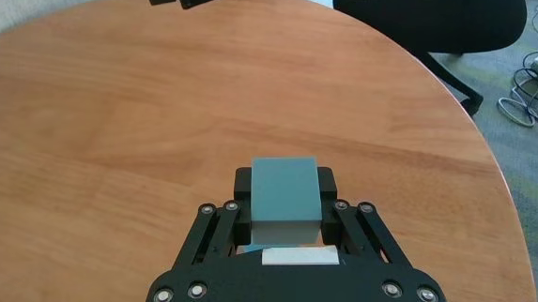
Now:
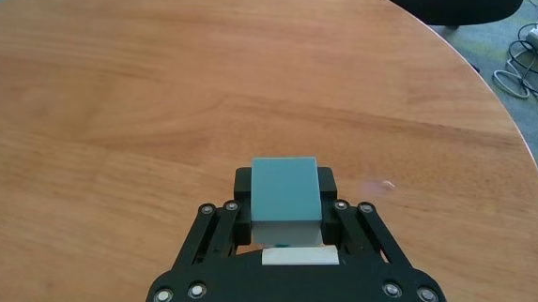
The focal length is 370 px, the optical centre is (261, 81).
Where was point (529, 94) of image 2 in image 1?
[534, 122]
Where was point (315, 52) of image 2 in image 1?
[306, 80]
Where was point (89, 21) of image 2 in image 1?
[97, 46]
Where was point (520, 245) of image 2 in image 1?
[489, 269]
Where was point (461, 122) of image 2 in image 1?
[440, 149]
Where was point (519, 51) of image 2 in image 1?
[524, 79]
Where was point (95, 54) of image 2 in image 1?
[100, 78]
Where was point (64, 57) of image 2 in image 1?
[72, 80]
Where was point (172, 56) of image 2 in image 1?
[171, 82]
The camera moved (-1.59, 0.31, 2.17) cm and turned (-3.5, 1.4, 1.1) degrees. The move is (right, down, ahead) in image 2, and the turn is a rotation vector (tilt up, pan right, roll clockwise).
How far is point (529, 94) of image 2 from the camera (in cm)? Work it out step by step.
Match in image 1: (534, 122)
Lens distortion: small
With the camera's turn undone = (534, 122) rotated by (3.5, -1.4, -1.1) degrees = (520, 94)
Shift in x = 520 - 529 = -9 px, too small to triangulate
Estimated depth: about 122.4 cm
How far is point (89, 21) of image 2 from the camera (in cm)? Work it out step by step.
Match in image 1: (97, 46)
Lens distortion: small
With the camera's turn undone = (97, 46) rotated by (3.5, -1.4, -1.1) degrees = (84, 26)
Shift in x = 84 - 89 = -5 px, too small to triangulate
Estimated depth: about 40.1 cm
